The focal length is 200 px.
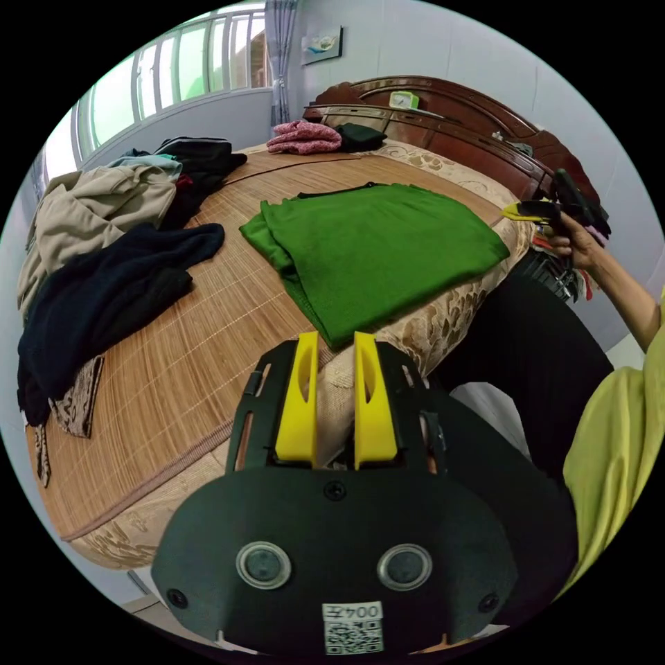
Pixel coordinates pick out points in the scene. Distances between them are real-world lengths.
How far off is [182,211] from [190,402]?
25.76 inches

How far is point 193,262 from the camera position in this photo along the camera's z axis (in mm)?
373

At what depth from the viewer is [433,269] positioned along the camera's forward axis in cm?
33.8

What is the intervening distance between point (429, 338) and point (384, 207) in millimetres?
411

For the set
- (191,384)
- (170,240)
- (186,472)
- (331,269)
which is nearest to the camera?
(186,472)

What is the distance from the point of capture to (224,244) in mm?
417

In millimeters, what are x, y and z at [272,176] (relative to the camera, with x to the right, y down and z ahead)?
(-281, -736, 681)

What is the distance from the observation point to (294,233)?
33.7cm

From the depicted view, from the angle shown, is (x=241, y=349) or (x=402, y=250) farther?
(x=402, y=250)

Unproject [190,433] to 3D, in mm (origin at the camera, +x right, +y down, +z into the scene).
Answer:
(-196, 127, 205)

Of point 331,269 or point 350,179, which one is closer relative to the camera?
point 331,269

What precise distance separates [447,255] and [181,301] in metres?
0.576

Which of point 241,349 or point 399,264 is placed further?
point 399,264

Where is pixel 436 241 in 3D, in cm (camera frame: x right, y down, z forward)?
(24.4, -23.4, 39.7)

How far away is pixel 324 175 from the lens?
0.689 meters

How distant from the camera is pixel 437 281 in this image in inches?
12.73

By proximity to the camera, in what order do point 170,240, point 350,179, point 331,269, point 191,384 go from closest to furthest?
point 191,384, point 331,269, point 170,240, point 350,179

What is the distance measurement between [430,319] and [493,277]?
1.226 ft

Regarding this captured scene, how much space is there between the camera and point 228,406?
22.9cm

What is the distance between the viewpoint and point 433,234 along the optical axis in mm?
413

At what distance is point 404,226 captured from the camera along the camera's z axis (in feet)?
1.356

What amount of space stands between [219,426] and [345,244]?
1.157 feet

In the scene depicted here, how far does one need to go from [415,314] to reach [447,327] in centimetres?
10.3
